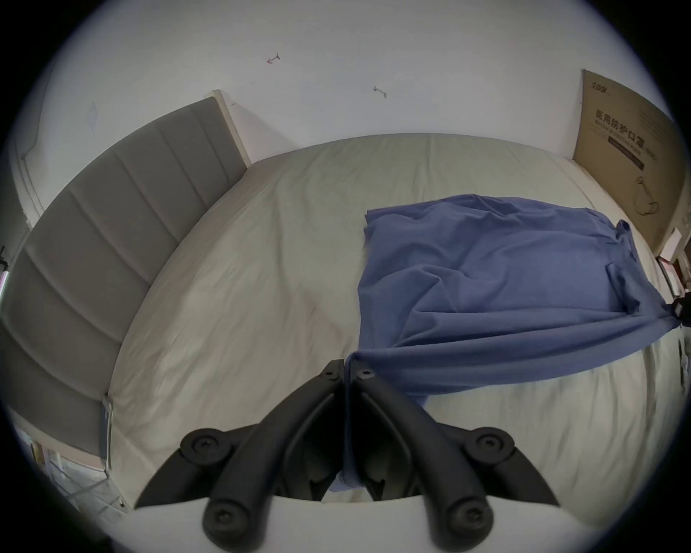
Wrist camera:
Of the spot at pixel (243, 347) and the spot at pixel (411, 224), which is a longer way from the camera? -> The spot at pixel (411, 224).
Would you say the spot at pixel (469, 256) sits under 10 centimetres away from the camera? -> No.
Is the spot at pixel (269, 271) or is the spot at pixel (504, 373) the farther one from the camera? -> The spot at pixel (269, 271).
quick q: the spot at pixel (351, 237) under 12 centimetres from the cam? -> No.
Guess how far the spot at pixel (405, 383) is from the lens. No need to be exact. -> About 12 centimetres.
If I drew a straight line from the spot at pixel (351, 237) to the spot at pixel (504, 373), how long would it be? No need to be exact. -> About 24 centimetres.
